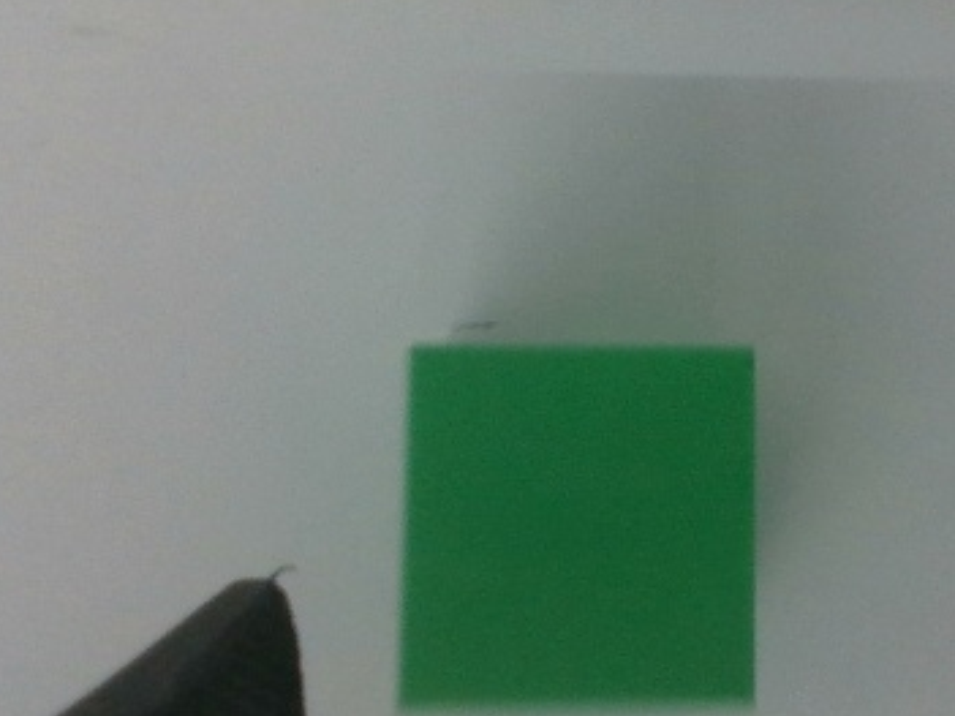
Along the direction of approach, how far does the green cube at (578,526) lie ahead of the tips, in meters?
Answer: 0.051 m
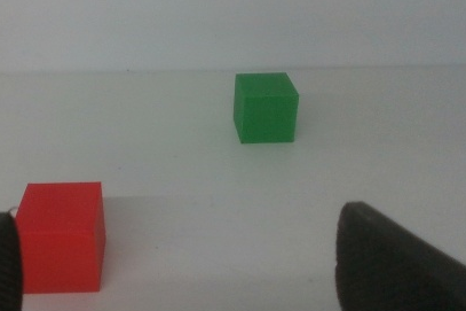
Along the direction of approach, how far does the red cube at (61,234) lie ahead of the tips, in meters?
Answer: 0.172 m
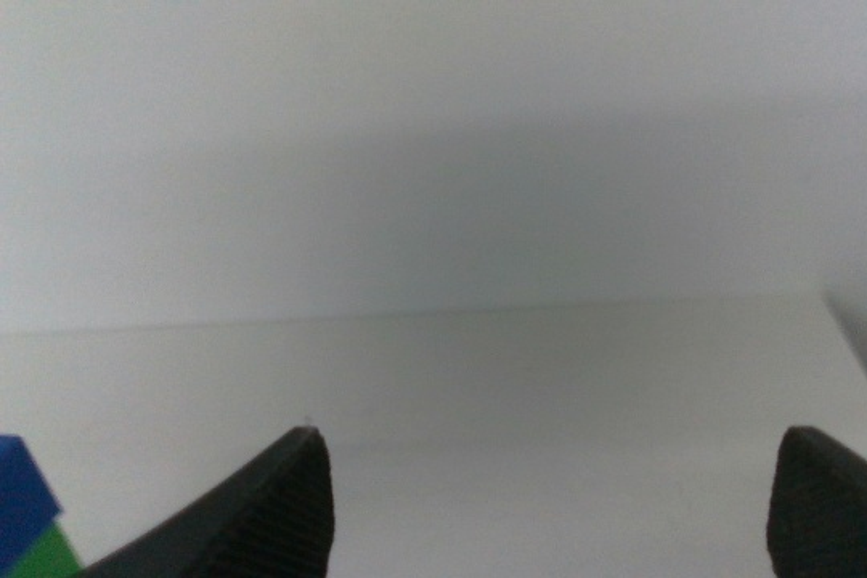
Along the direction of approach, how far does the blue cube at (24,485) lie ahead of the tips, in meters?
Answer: 0.181 m
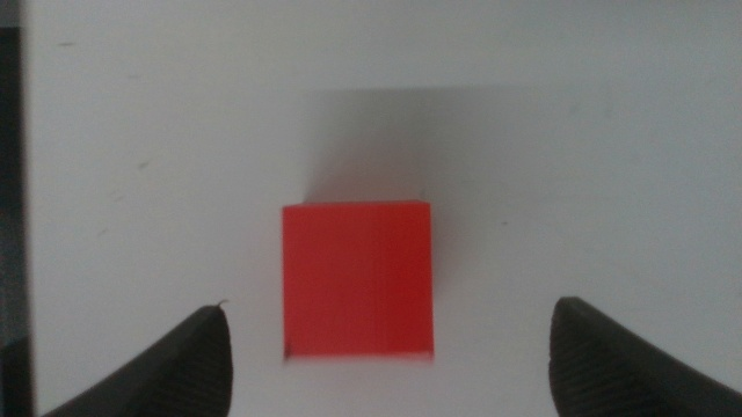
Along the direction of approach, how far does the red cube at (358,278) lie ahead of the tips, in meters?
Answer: 0.058 m
